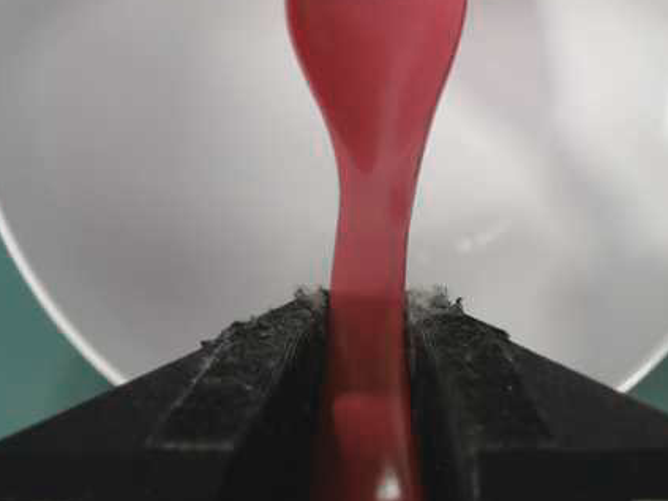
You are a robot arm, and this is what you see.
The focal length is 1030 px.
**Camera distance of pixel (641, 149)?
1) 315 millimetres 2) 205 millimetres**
2) 205 millimetres

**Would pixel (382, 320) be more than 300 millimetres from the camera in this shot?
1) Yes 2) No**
2) No

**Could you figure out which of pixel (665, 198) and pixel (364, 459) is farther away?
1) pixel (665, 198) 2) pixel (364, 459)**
1) pixel (665, 198)

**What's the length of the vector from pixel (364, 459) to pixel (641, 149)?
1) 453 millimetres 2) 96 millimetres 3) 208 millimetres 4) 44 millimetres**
2) 96 millimetres

